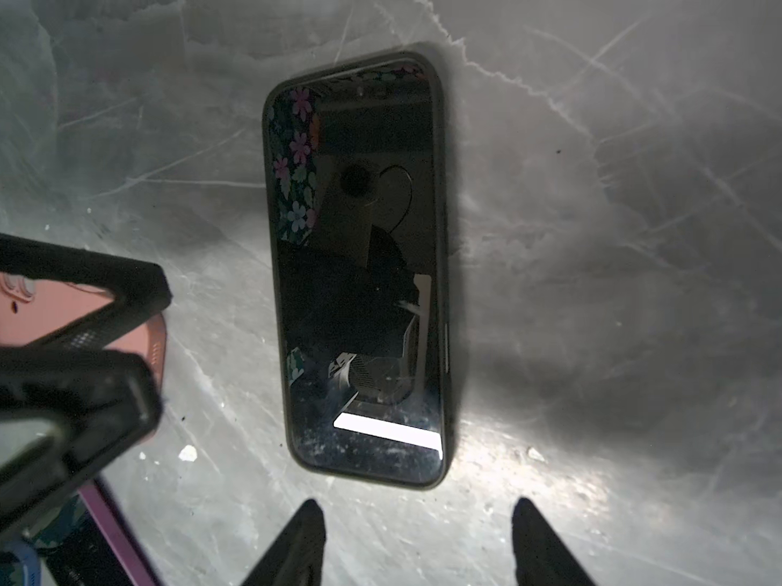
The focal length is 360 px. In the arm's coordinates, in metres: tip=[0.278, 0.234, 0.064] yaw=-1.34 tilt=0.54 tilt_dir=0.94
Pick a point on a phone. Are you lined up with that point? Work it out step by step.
Phone: pixel (352, 124)
Spot straight below the gripper: (453, 441)
Gap right in the picture ~ -0.038 m
Gap up in the picture ~ 0.114 m
Picture right, in the arm's axes = (cos(yaw), sin(yaw)) = (cos(-1.34), sin(-1.34)) = (0.229, -0.973)
Picture up, in the arm's axes = (-sin(yaw), cos(yaw)) = (0.973, 0.229)
Move = gap right * picture right + gap up * picture up = -0.038 * (0.229, -0.973) + 0.114 * (0.973, 0.229) = (0.102, 0.063) m
Target = tip + move = (0.278, 0.234) + (0.102, 0.063) = (0.380, 0.297) m
Distance to move = sqrt(0.102**2 + 0.063**2) = 0.120 m
Lined up (within 0.02 m)? 0.120 >= 0.02, so no
